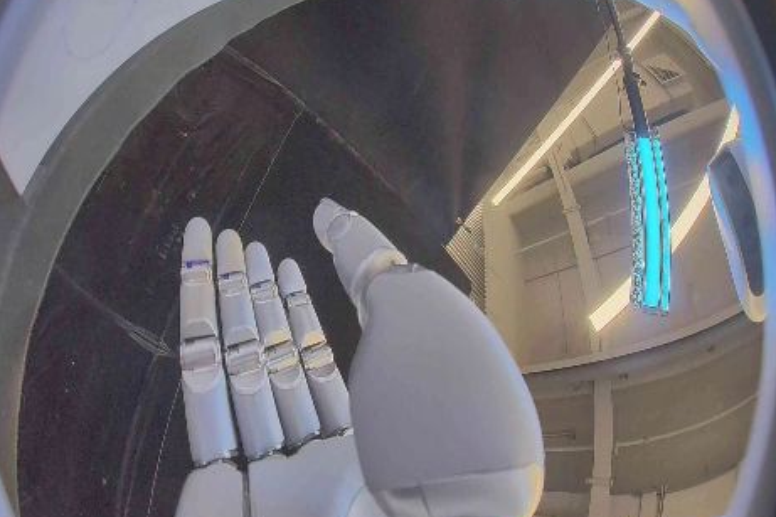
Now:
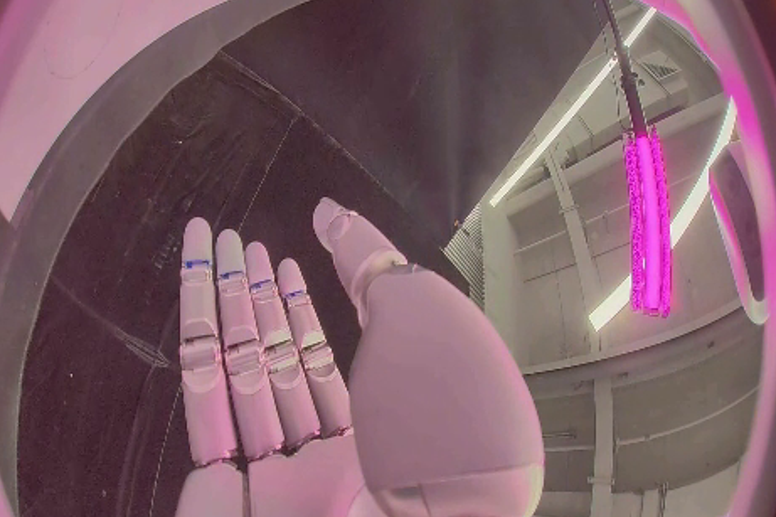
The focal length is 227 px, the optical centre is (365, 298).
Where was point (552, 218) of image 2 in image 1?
[555, 218]
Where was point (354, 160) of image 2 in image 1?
[357, 156]
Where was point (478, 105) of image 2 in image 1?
[481, 104]
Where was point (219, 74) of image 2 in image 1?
[225, 68]
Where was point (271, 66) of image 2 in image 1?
[276, 61]
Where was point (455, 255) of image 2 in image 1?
[457, 252]
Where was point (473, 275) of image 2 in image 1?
[475, 273]
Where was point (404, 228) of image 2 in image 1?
[406, 224]
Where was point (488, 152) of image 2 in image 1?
[491, 151]
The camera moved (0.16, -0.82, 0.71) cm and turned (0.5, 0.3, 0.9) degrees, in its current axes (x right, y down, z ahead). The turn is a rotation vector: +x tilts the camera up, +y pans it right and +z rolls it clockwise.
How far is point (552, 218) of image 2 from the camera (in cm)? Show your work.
In image 1: (555, 218)
Lens distortion: too large to triangulate
Depth ~ 226.0 cm
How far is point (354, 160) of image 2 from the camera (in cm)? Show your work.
In image 1: (357, 156)
Lens distortion: too large to triangulate
Depth ~ 84.4 cm
